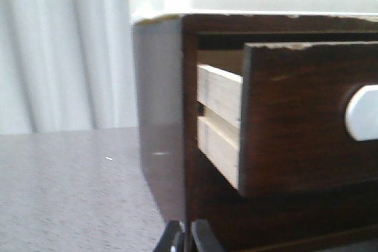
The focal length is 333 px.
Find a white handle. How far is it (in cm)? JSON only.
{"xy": [374, 112], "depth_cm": 17.3}
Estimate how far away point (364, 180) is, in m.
0.192
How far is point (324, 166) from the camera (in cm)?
18.0
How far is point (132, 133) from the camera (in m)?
0.703
